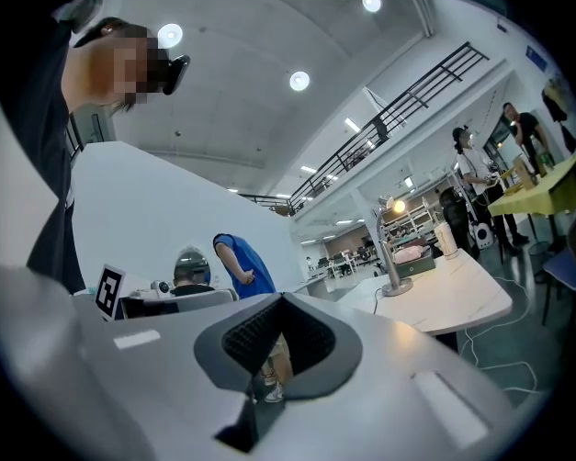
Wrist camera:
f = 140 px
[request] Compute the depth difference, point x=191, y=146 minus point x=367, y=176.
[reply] ~1.23 m
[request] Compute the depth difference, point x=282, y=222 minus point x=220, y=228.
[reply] ~0.83 m
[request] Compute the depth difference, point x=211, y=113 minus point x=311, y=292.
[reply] ~1.42 m
